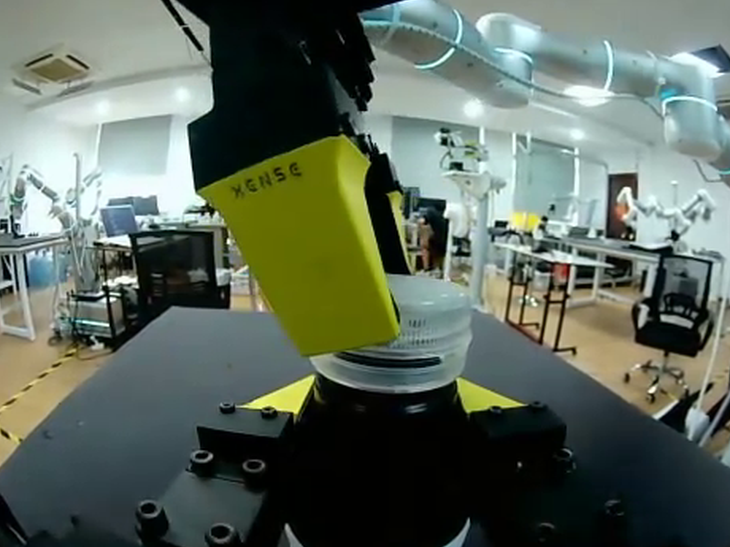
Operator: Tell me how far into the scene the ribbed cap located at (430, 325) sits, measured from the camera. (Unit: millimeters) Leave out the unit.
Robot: 75
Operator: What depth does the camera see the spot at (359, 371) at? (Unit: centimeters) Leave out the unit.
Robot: 7.7
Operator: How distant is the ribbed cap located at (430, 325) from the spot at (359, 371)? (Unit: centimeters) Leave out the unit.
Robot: 2.0
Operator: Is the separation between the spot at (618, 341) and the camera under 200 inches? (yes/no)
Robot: Yes.
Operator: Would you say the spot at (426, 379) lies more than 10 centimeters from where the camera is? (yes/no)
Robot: No.
